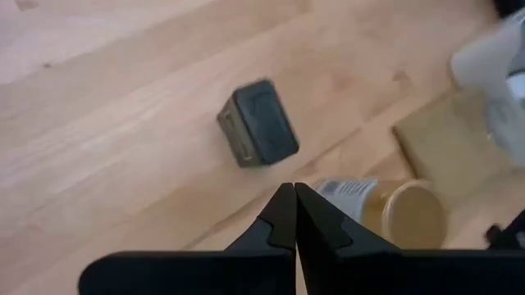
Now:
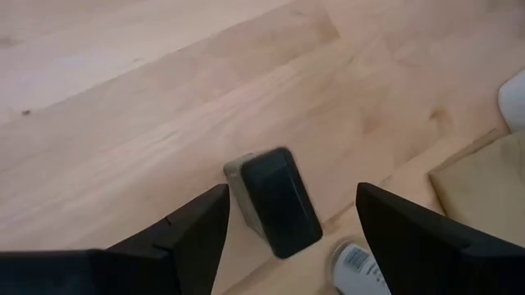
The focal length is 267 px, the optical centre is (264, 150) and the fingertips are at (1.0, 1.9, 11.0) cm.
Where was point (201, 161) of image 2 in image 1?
[197, 110]
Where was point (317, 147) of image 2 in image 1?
[297, 102]
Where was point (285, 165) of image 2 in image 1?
[268, 91]
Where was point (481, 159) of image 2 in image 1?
[435, 110]
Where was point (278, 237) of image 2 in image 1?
[263, 146]
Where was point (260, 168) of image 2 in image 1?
[248, 93]
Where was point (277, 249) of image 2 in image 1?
[263, 156]
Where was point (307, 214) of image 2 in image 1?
[284, 126]
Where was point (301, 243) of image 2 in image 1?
[282, 152]
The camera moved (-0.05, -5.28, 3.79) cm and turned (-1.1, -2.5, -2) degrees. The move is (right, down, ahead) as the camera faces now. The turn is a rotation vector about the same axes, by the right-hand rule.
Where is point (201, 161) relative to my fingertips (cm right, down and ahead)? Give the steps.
Same point in image 1: (197, 110)
Lens distortion: small
Without the rotation = (197, 110) rotated by (1.1, 2.5, 2) degrees = (211, 103)
Parallax in y = 103 - 161 = -58 px
Pixels from centre = 103 - 150 = -47 px
Depth = (focal length · move down - pixels from centre · move ahead) / parallax = (267 · (-5.28) - (-47) · 3.79) / (-58) = (-1409.76 - (-178.13)) / (-58) = -1231.63 / (-58) = 21.2 cm
Right of the camera = (x - centre x) · depth / focal length = (201 - 264) · 21.2 / 267 = -5.0 cm
Down from the camera = (y - centre y) · depth / focal length = (161 - 150) · 21.2 / 267 = 0.9 cm
Offset = (right, down, depth) - fingertips = (-5.0, 0.9, 21.2) - (1.0, 1.9, 11.0) = (-6.0, -1.0, 10.2) cm
Between the fingers? no
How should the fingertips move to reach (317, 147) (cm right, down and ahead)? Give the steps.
Same point in image 1: (297, 102)
Lens distortion: small
Without the rotation = (297, 102) rotated by (1.1, 2.5, 2) degrees = (311, 98)
Parallax in y = 98 - 147 = -49 px
Pixels from centre = 98 - 150 = -52 px
Depth = (focal length · move down - pixels from centre · move ahead) / parallax = (267 · (-5.28) - (-52) · 3.79) / (-49) = (-1409.76 - (-197.08)) / (-49) = -1212.68 / (-49) = 24.7 cm
Right of the camera = (x - centre x) · depth / focal length = (317 - 264) · 24.7 / 267 = 4.9 cm
Down from the camera = (y - centre y) · depth / focal length = (147 - 150) · 24.7 / 267 = -0.3 cm
Offset = (right, down, depth) - fingertips = (4.9, -0.3, 24.7) - (1.0, 1.9, 11.0) = (3.9, -2.2, 13.7) cm
Between the fingers? no
